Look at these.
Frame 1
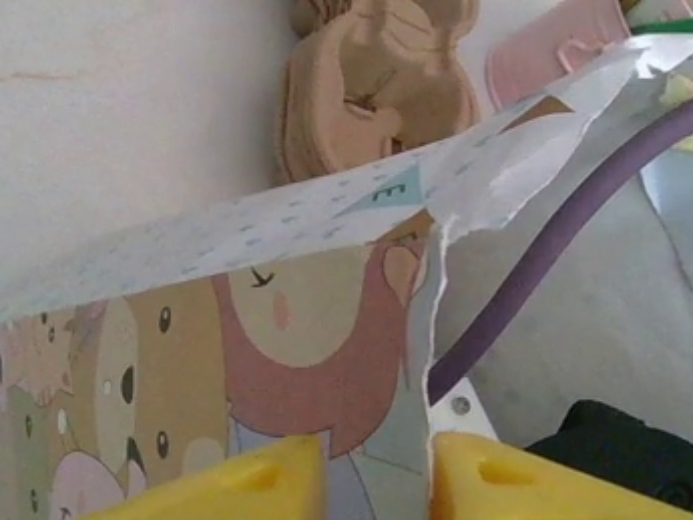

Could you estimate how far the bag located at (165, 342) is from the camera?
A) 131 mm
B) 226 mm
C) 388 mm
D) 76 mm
A) 131 mm
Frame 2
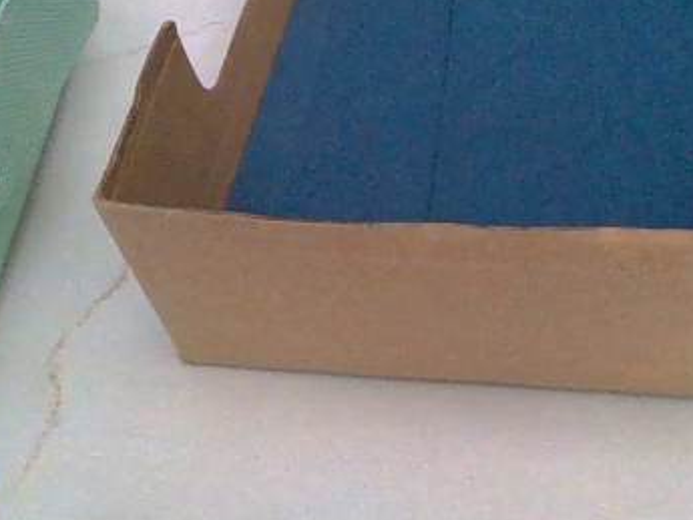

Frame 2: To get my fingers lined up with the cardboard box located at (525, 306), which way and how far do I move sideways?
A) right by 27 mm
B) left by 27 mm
A) right by 27 mm
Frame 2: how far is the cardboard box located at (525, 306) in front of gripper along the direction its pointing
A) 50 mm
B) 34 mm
A) 50 mm
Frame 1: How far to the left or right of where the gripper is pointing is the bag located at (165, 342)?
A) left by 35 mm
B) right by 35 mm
A) left by 35 mm
